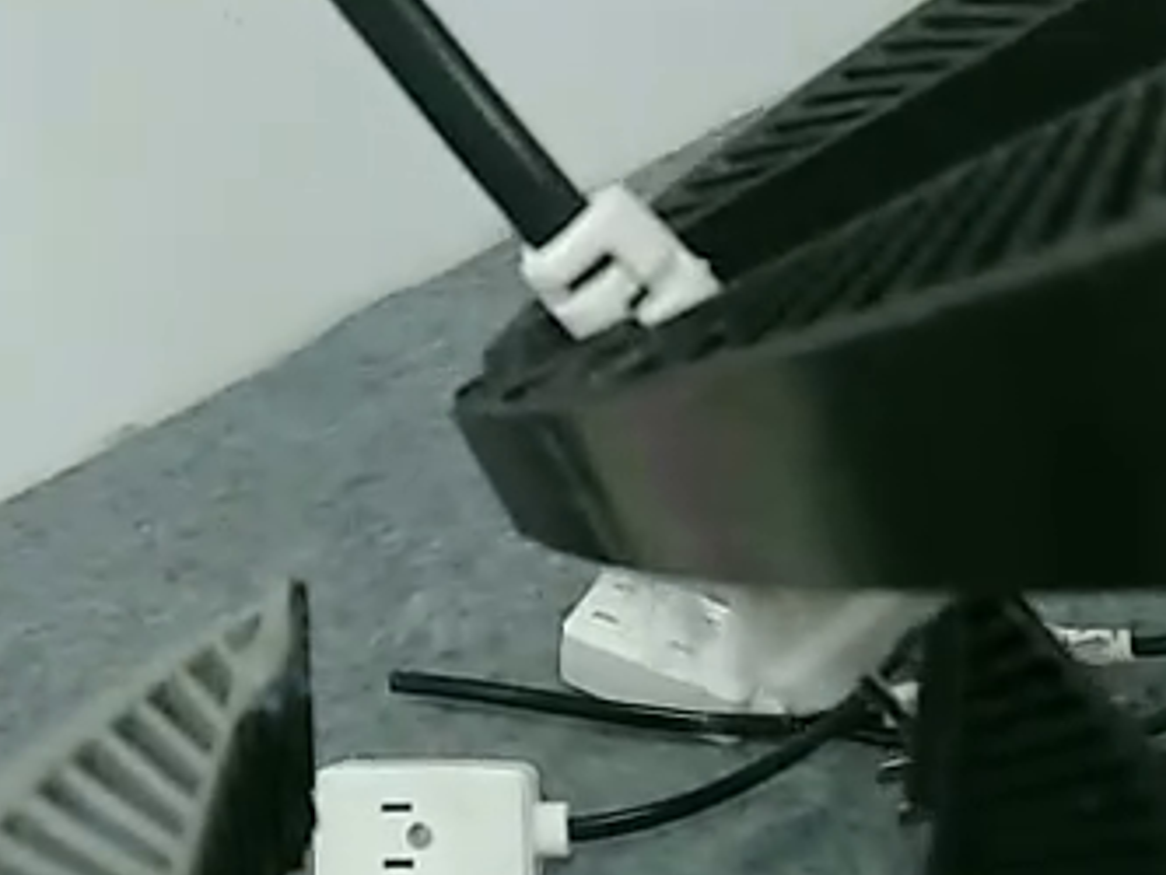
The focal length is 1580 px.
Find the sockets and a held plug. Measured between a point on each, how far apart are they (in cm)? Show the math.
Sockets: pixel (435, 834), depth ≈ 34.5 cm
Held plug: pixel (611, 260), depth ≈ 12.3 cm
Gap across the image ≈ 11.4 cm
Depth gap = 34.5 − 12.3 = 22.2 cm
Distance = √(gap across the image² + depth gap²) = √(11.4² + 22.2²) = 25.0 cm
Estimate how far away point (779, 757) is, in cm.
35.7
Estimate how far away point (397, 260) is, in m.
0.623
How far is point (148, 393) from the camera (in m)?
0.571
